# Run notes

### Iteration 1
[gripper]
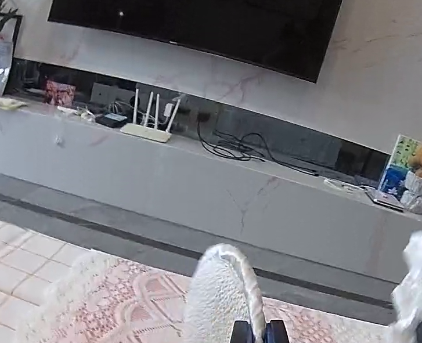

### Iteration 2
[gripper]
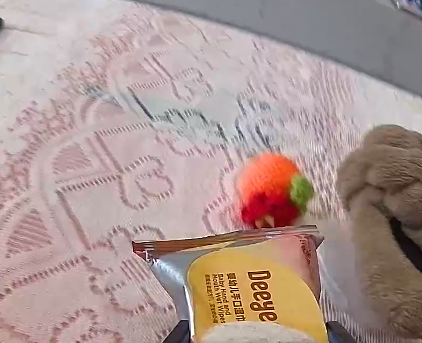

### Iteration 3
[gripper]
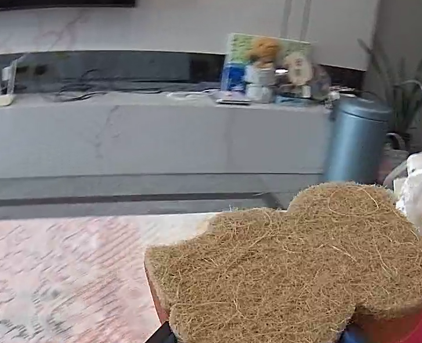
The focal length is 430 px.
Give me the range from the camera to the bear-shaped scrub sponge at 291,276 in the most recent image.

Around 0.14 m.

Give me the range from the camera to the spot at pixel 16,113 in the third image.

I'd estimate 1.60 m.

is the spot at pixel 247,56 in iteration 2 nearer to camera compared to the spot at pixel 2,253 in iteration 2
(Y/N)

N

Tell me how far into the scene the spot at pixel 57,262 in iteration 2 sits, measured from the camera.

About 0.23 m.

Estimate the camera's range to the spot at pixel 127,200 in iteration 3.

The spot at pixel 127,200 in iteration 3 sits about 1.62 m away.

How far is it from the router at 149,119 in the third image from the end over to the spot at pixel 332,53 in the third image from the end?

Best guess: 0.83 m.

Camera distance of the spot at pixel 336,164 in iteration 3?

About 1.81 m.

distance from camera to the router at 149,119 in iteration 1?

Estimated at 1.88 m.

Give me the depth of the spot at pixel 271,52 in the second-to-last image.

I'd say 0.51 m.

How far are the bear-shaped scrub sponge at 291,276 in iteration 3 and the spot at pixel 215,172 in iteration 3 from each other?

Straight line: 1.73 m.

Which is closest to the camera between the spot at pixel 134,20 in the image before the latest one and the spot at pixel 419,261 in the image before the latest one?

Closer: the spot at pixel 419,261 in the image before the latest one

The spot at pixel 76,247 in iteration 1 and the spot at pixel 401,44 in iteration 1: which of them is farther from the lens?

The farther one is the spot at pixel 401,44 in iteration 1.

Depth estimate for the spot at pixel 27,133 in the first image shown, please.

It's roughly 1.75 m from the lens.

